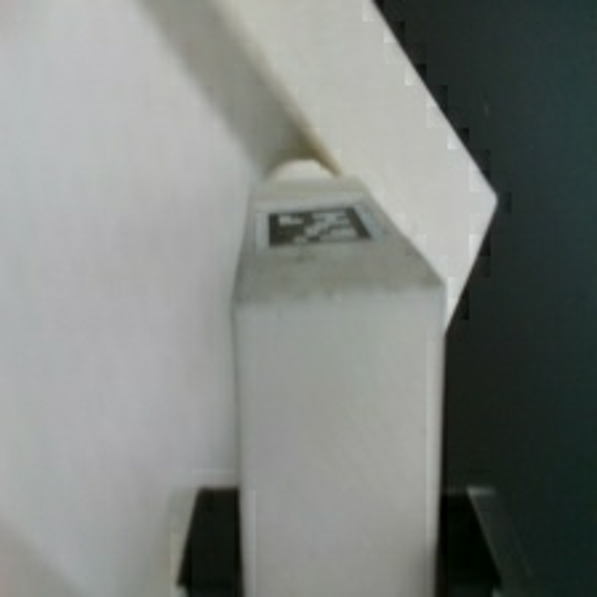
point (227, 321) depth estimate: 15.3 cm.
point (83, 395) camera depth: 14.8 cm.
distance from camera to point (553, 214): 16.9 cm.
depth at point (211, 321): 15.2 cm.
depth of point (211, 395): 15.5 cm.
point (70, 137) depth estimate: 14.0 cm.
